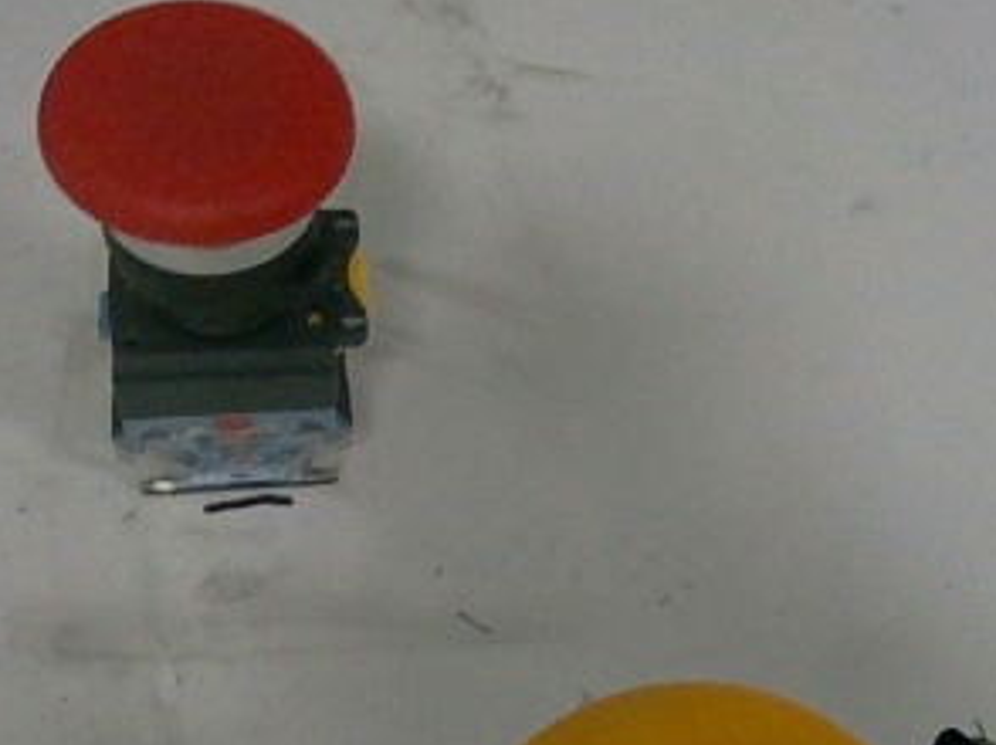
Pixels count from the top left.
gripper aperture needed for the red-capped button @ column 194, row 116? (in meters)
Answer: Approx. 0.038 meters
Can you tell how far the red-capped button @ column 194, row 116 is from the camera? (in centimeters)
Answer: Approx. 16.7 centimeters
